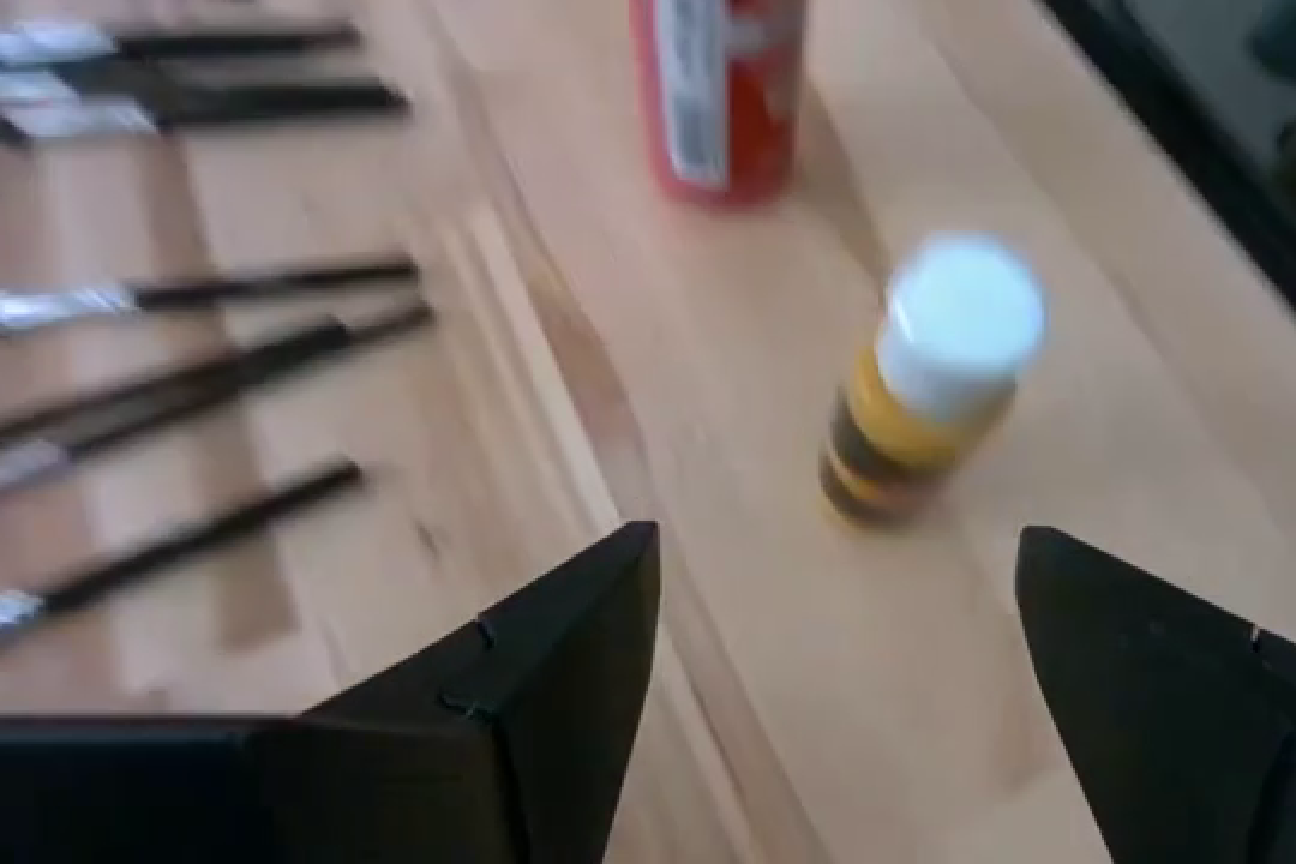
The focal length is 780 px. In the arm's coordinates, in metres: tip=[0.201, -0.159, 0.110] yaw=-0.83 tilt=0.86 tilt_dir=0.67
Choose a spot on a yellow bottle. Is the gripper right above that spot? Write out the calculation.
Yellow bottle: at (930, 382)
Going straight down, the gripper lands at: (774, 711)
Error right in the image ≈ 0.021 m
Error up in the image ≈ 0.041 m
Image right, in the arm's axes = (cos(yaw), sin(yaw)) = (cos(-0.83), sin(-0.83)) = (0.675, -0.738)
Image up, in the arm's axes = (-sin(yaw), cos(yaw)) = (0.738, 0.675)
Move = error right × image right + error up × image up = 0.021 × (0.675, -0.738) + 0.041 × (0.738, 0.675) = (0.044, 0.012) m
New position = tip + move = (0.201, -0.159) + (0.044, 0.012) = (0.245, -0.147) m
Length of the move = √(0.044² + 0.012²) = 0.046 m
Lined up (within 0.02 m)? 0.046 ≥ 0.02, so no
